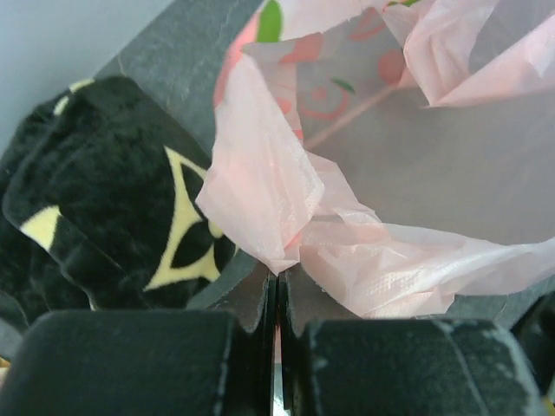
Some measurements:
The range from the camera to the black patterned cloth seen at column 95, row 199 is 317 millimetres.
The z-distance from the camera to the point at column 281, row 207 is 121 millimetres.
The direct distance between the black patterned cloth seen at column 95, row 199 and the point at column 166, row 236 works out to 76 millimetres.
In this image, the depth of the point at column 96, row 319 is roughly 34 millimetres.
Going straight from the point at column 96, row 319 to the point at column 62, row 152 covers 360 millimetres.
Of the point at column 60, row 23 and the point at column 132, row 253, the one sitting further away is the point at column 60, row 23.
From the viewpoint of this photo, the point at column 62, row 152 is 328 millimetres away.
